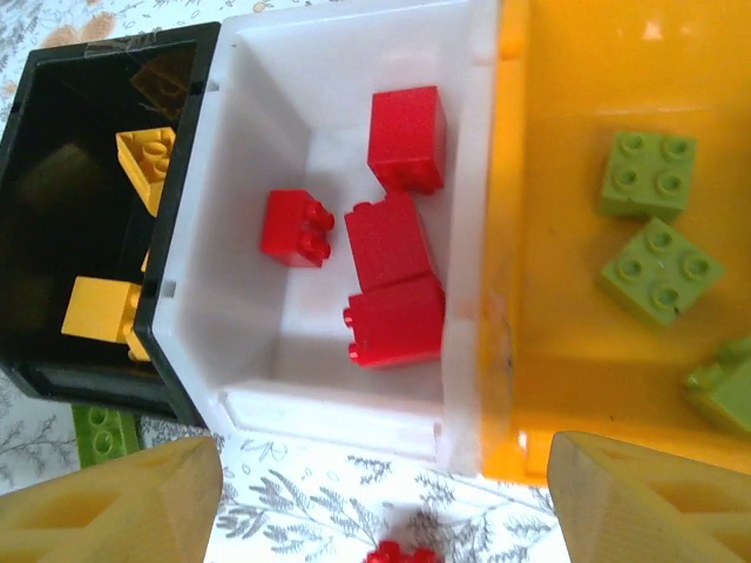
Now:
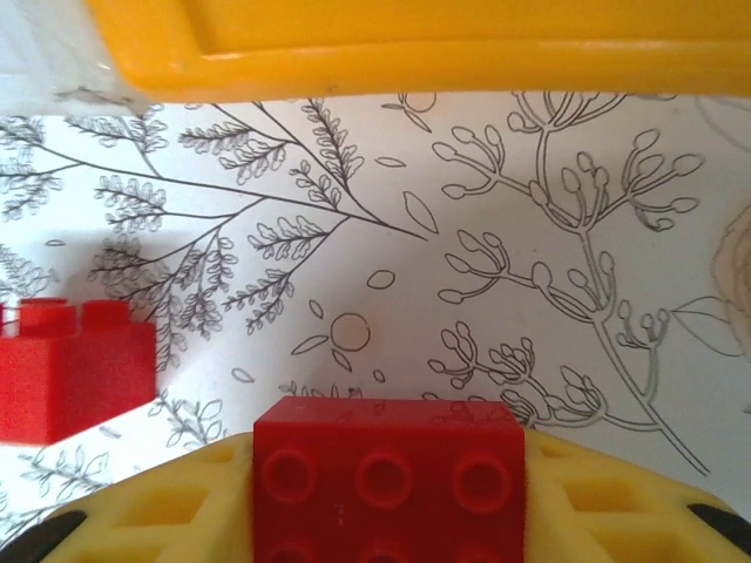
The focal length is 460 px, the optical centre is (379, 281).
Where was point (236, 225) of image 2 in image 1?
[496, 514]
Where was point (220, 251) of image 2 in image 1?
[485, 527]
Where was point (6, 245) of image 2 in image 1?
[359, 501]
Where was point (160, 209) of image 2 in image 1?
[450, 496]
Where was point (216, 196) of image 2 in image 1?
[484, 495]
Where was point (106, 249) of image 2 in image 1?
[417, 514]
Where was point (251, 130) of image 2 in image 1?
hidden
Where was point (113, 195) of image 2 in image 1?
[424, 482]
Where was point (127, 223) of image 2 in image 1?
[431, 501]
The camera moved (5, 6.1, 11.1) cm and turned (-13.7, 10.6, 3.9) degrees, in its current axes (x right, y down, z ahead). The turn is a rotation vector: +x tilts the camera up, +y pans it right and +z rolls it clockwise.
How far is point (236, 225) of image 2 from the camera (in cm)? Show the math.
Match in image 1: (496, 514)
Lens distortion: small
Corrected for the turn = (496, 514) rotated by (13.7, -10.6, -3.9) degrees = (413, 379)
Parallax in x = 413 - 236 = 177 px
Pixels from centre = 413 - 379 = 34 px
Depth = (focal length * move right - pixels from centre * move ahead) / parallax = (460 * 5 - 34 * 11.1) / 177 = (2300 - 377.4) / 177 = 1922.6 / 177 = 10.9 cm
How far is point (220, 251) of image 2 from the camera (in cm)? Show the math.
Match in image 1: (485, 527)
Lens distortion: small
Corrected for the turn = (485, 527) rotated by (13.7, -10.6, -3.9) degrees = (404, 391)
Parallax in x = 404 - 220 = 184 px
Pixels from centre = 404 - 379 = 25 px
Depth = (focal length * move right - pixels from centre * move ahead) / parallax = (460 * 5 - 25 * 11.1) / 184 = (2300 - 277.5) / 184 = 2022.5 / 184 = 11.0 cm
